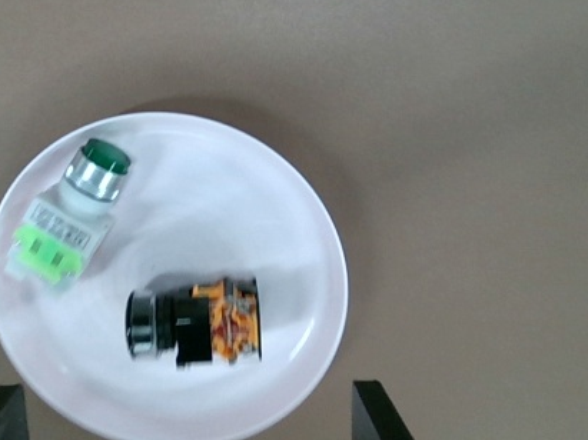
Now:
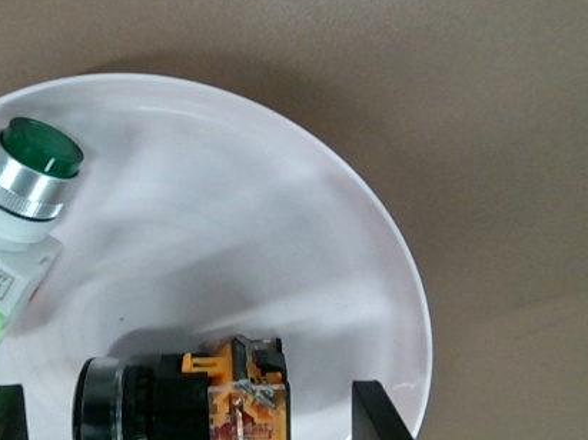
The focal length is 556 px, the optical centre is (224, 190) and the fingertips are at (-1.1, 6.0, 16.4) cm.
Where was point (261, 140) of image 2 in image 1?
[243, 153]
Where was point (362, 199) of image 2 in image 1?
[306, 192]
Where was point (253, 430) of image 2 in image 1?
[237, 331]
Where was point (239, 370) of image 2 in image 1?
[228, 293]
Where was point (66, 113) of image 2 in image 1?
[119, 134]
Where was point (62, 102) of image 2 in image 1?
[117, 128]
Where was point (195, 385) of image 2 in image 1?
[201, 304]
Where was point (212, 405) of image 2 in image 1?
[211, 314]
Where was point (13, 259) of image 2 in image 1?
[90, 223]
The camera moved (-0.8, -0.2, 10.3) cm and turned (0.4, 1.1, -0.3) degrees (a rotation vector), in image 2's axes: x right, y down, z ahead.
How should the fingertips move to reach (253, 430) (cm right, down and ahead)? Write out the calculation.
Match in image 1: (237, 331)
Lens distortion: small
With the camera's turn undone = (237, 331) rotated by (-0.4, -1.1, 0.3) degrees = (226, 335)
Parallax in y = 335 - 430 = -95 px
Pixels from centre = 335 - 190 = 145 px
Depth = (focal length · move down - pixels from centre · move ahead) / parallax = (556 · (-0.2) - 145 · 10.3) / (-95) = (-111.2 - 1493.5) / (-95) = -1604.7 / (-95) = 16.9 cm
Right of the camera = (x - centre x) · depth / focal length = (253 - 224) · 16.9 / 556 = 0.9 cm
Down from the camera = (y - centre y) · depth / focal length = (430 - 190) · 16.9 / 556 = 7.3 cm
Offset = (right, down, depth) - fingertips = (0.9, 7.3, 16.9) - (-1.1, 6.0, 16.4) = (2.0, 1.3, 0.5) cm
If I closed now, would that point be between the fingertips? maybe
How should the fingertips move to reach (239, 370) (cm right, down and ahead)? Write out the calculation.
Match in image 1: (228, 293)
Lens distortion: small
With the camera's turn undone = (228, 293) rotated by (-0.4, -1.1, 0.3) degrees = (217, 297)
Parallax in y = 297 - 370 = -73 px
Pixels from centre = 297 - 190 = 107 px
Depth = (focal length · move down - pixels from centre · move ahead) / parallax = (556 · (-0.2) - 107 · 10.3) / (-73) = (-111.2 - 1102.1) / (-73) = -1213.3 / (-73) = 16.6 cm
Right of the camera = (x - centre x) · depth / focal length = (239 - 224) · 16.6 / 556 = 0.4 cm
Down from the camera = (y - centre y) · depth / focal length = (370 - 190) · 16.6 / 556 = 5.4 cm
Offset = (right, down, depth) - fingertips = (0.4, 5.4, 16.6) - (-1.1, 6.0, 16.4) = (1.5, -0.6, 0.2) cm
If I closed now, would that point be between the fingertips? yes
